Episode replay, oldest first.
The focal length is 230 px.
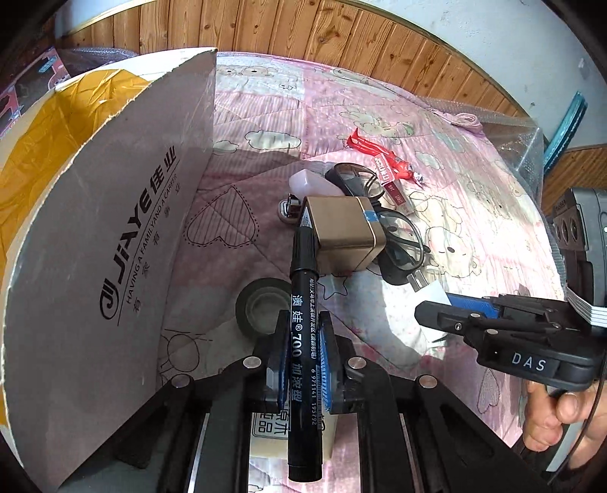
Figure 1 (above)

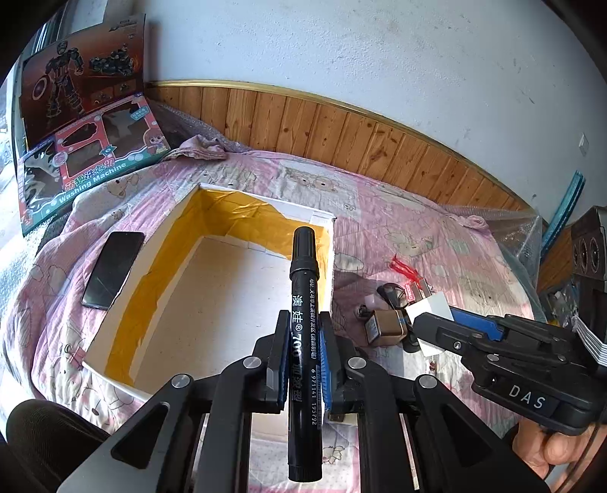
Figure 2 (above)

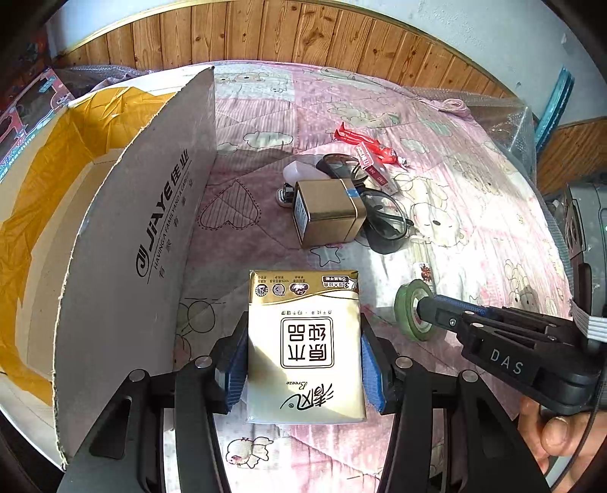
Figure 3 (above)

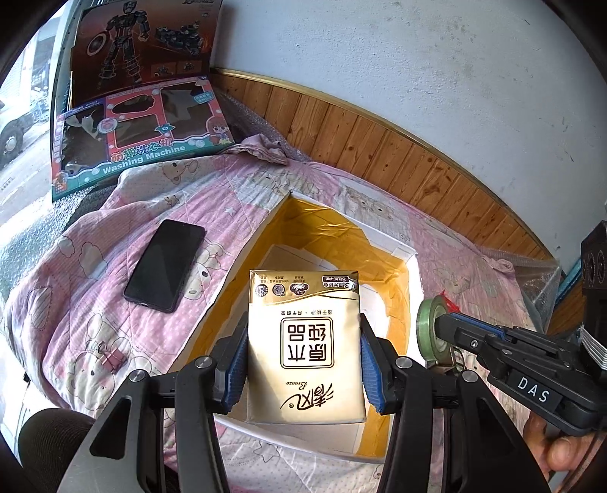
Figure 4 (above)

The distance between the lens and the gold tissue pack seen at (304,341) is 94 millimeters.
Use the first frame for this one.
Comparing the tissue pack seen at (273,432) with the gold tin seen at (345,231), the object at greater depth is the gold tin.
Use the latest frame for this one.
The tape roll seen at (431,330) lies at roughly 131 millimeters from the camera.
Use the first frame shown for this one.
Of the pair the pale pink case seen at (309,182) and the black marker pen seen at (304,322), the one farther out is the pale pink case.
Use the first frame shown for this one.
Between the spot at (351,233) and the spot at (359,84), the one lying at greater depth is the spot at (359,84).
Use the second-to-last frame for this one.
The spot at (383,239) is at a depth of 218 millimeters.
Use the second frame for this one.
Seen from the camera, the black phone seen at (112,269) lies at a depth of 310 millimeters.
